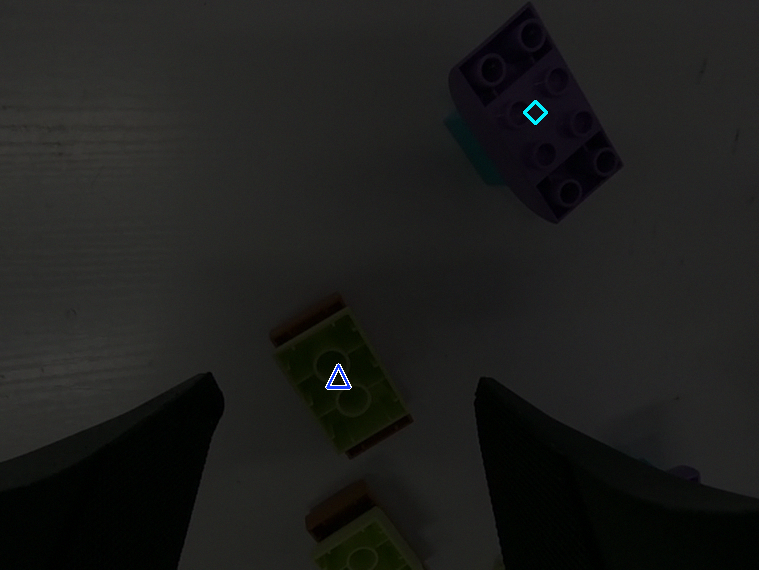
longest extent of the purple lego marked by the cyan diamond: 6.0 centimeters
